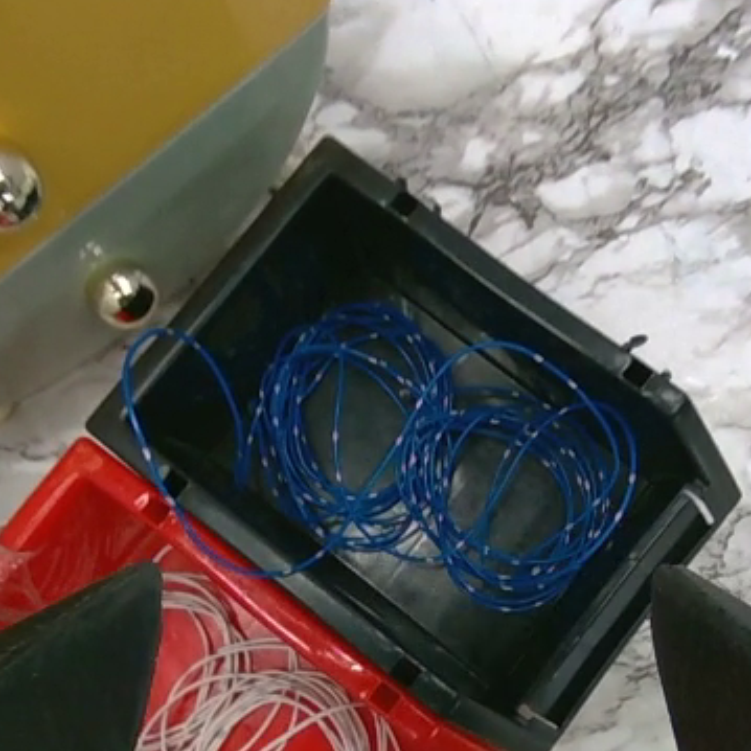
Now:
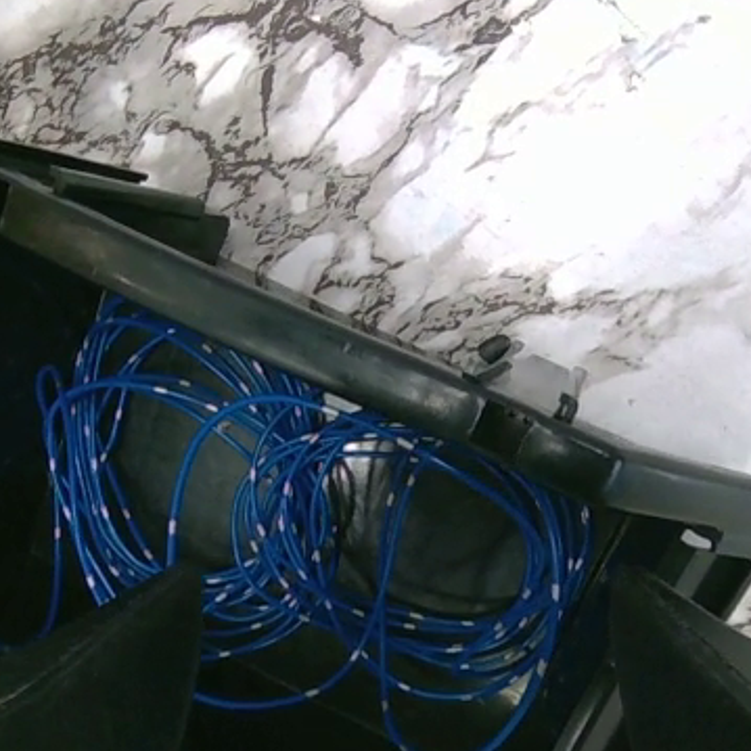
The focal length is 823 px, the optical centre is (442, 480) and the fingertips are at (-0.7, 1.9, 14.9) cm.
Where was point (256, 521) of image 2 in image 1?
[412, 453]
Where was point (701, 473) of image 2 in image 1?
[713, 447]
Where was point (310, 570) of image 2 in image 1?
[435, 494]
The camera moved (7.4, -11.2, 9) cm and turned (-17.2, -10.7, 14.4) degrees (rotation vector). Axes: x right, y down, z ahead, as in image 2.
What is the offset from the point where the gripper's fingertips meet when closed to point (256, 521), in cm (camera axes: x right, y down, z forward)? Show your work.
In image 1: (412, 453)
Lens distortion: small
Without the rotation = (412, 453) rotated by (17.2, 10.7, -14.4) degrees = (530, 185)
Parallax in y = 185 - 521 = -336 px
Pixels from centre = 185 - 480 = -295 px
Depth = (focal length * move down - pixels from centre * move ahead) / parallax = (823 * (-11.2) - (-295) * 9) / (-336) = (-9217.6 - (-2655)) / (-336) = -6562.6 / (-336) = 19.5 cm
Right of the camera = (x - centre x) * depth / focal length = (256 - 442) * 19.5 / 823 = -4.4 cm
Down from the camera = (y - centre y) * depth / focal length = (521 - 480) * 19.5 / 823 = 1.0 cm
Offset = (right, down, depth) - fingertips = (-4.4, 1.0, 19.5) - (-0.7, 1.9, 14.9) = (-3.7, -0.9, 4.6) cm
Is that point where the fingertips would close? no
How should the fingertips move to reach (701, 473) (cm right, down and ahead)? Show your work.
In image 1: (713, 447)
Lens distortion: small
Without the rotation = (713, 447) rotated by (17.2, 10.7, -14.4) degrees = (871, 74)
Parallax in y = 74 - 473 = -399 px
Pixels from centre = 74 - 480 = -406 px
Depth = (focal length * move down - pixels from centre * move ahead) / parallax = (823 * (-11.2) - (-406) * 9) / (-399) = (-9217.6 - (-3654)) / (-399) = -5563.6 / (-399) = 13.9 cm
Right of the camera = (x - centre x) * depth / focal length = (701 - 442) * 13.9 / 823 = 4.4 cm
Down from the camera = (y - centre y) * depth / focal length = (473 - 480) * 13.9 / 823 = -0.1 cm
Offset = (right, down, depth) - fingertips = (4.4, -0.1, 13.9) - (-0.7, 1.9, 14.9) = (5.1, -2.0, -1.0) cm
Is that point where the fingertips would close? no
